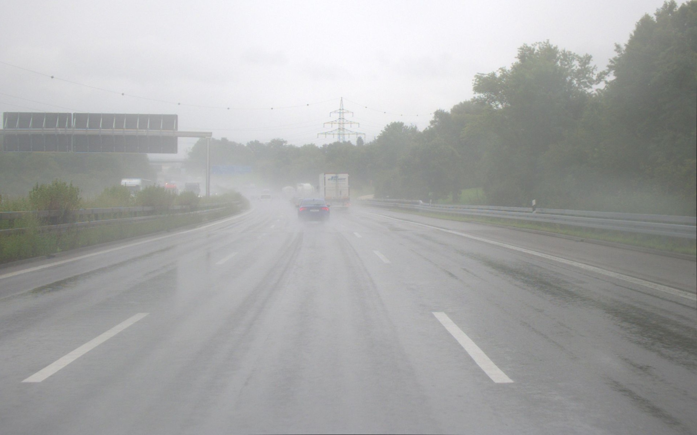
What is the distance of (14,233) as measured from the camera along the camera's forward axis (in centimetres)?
2823

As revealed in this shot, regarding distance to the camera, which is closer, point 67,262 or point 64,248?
point 67,262

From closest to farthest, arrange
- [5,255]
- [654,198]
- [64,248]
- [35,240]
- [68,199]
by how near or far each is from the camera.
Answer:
[5,255]
[35,240]
[64,248]
[68,199]
[654,198]

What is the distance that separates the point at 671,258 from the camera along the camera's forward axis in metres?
28.8

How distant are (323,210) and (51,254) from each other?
121 feet

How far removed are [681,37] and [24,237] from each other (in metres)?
56.1

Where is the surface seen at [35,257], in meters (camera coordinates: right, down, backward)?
(-7.45, 1.05, -29.76)

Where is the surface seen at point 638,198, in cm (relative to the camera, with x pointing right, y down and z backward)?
(1396, -70, -5934)

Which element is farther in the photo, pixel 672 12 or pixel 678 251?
pixel 672 12

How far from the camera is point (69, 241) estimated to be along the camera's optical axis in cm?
3354

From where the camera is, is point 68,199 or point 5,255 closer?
point 5,255

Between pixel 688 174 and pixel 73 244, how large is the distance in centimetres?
3873

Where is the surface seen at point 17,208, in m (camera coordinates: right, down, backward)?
(-9.24, -0.12, -34.92)

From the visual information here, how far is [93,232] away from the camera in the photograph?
3631cm

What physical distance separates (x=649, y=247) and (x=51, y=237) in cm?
1568

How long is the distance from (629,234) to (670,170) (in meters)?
27.1

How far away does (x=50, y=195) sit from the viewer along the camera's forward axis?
3626 cm

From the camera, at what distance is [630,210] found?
5934cm

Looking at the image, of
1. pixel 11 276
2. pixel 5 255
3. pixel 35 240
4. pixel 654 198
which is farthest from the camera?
pixel 654 198

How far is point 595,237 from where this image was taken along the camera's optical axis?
39769mm

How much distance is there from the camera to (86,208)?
37210 mm

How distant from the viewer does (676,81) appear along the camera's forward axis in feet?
236

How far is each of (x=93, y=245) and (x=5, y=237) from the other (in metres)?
9.84
